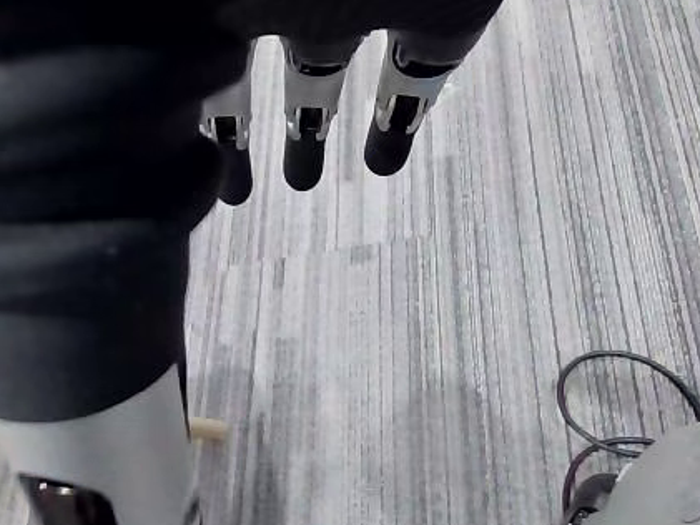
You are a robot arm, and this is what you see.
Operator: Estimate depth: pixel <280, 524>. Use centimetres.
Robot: ~61.2 centimetres
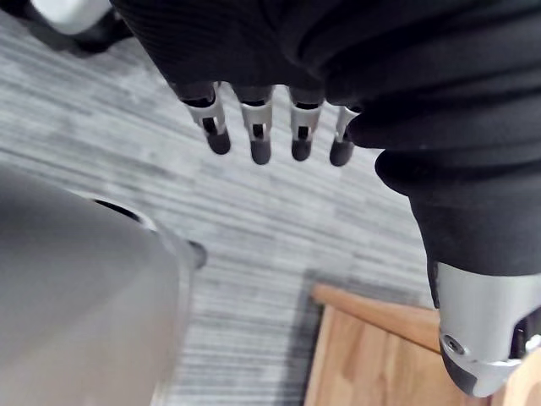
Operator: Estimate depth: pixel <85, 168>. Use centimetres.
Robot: ~47.7 centimetres
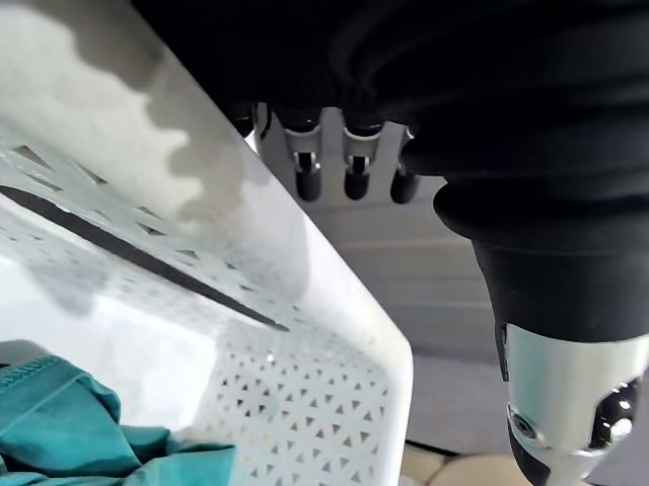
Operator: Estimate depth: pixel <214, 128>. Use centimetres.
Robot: ~8.2 centimetres
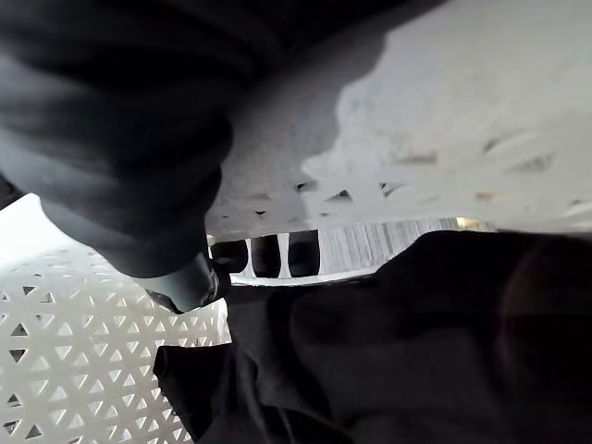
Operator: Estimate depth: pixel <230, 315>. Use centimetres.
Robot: ~13.9 centimetres
